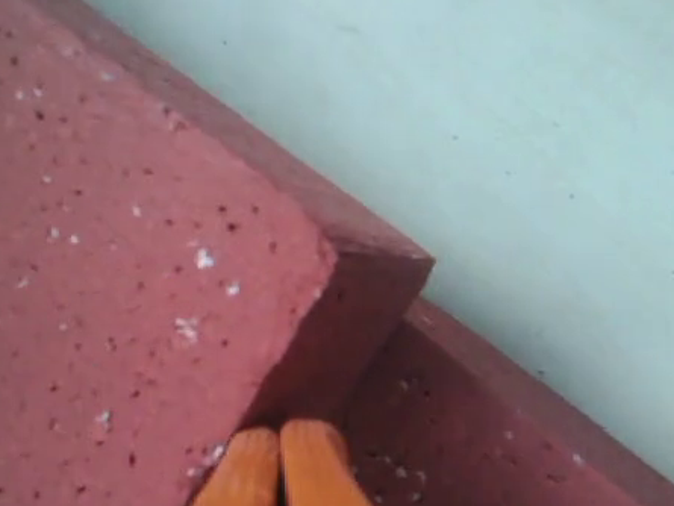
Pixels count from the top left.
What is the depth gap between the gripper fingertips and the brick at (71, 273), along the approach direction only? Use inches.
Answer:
0.6 inches
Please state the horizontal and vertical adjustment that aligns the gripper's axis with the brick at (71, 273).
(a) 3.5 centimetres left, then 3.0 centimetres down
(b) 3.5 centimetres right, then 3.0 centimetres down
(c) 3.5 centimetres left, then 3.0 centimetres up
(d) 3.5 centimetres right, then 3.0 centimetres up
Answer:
c
